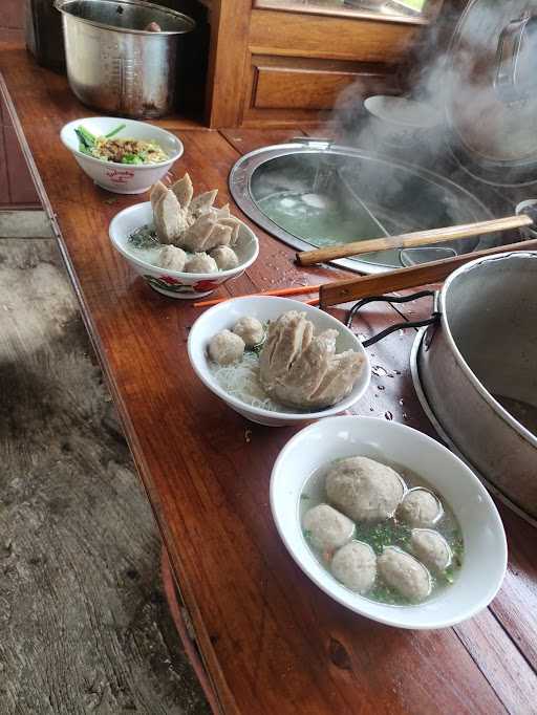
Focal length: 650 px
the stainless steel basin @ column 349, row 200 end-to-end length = 44.0 centimetres.
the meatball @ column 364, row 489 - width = 5.4 centimetres.
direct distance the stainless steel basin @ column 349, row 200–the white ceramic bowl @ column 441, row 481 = 68.1 centimetres.
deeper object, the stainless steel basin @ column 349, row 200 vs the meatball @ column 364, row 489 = The stainless steel basin.
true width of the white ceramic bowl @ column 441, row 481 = 17.7 centimetres.
